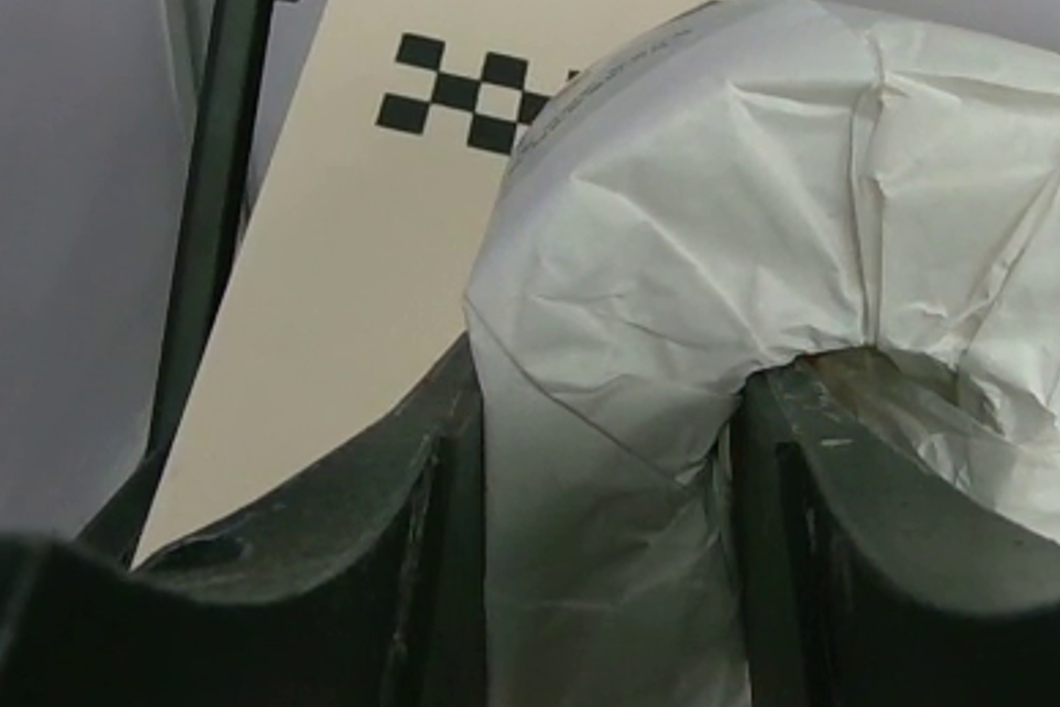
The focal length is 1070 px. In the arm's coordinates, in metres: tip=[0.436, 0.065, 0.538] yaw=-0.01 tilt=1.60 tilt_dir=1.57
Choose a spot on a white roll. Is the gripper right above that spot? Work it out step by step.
White roll: at (788, 178)
Spot straight below the gripper: (623, 345)
Error right in the image: about 0.008 m
Error up in the image: about -0.006 m, after correcting for the viewing angle (in raw pixels, the point is above the landing spot)
Image right, in the arm's axes = (cos(yaw), sin(yaw)) = (cos(-0.01), sin(-0.01)) = (1.000, -0.010)
Image up, in the arm's axes = (-sin(yaw), cos(yaw)) = (0.010, 1.000)
Move = error right * image right + error up * image up = 0.008 * (1.000, -0.010) + (-0.006) * (0.010, 1.000) = (0.008, -0.006) m
Goal = tip + move = (0.436, 0.065) + (0.008, -0.006) = (0.444, 0.059) m
Distance to move = sqrt(0.008^2 + (-0.006)^2) = 0.010 m
Lined up (within 0.02 m)? 0.010 < 0.02, so yes
